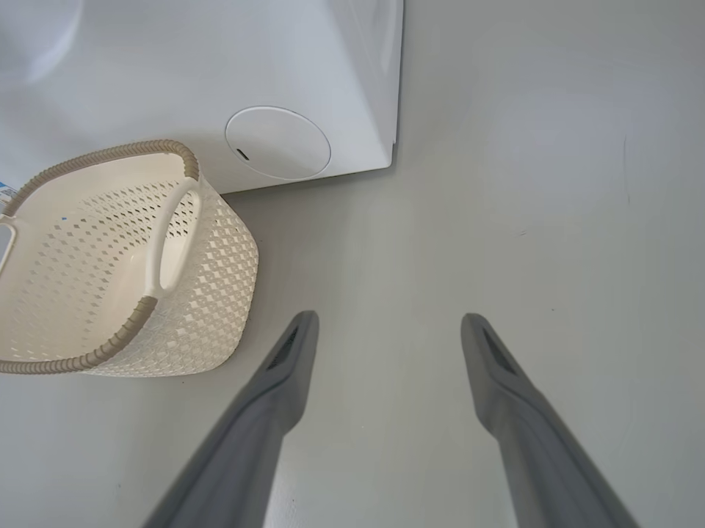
[request] The point at 162,433 is further than the point at 378,500 by how much? Roughly is fine. Don't use digits.
[reply] ten centimetres
[request] Can you tell me which is farther away, the point at 410,131 or the point at 15,38?
[reply] the point at 410,131
[request] what's the real distance the point at 177,360 to the white washing machine located at 319,67
Roughly is fine. Don't use digits.
[reply] twenty-seven centimetres
[request] Say the depth of the point at 177,360. Roughly is fine. Don't use digits.
[reply] thirty-two centimetres
[request] Is the white washing machine located at 319,67 nearer the camera than the point at 1,347, or is it the reverse?
[reply] the white washing machine located at 319,67
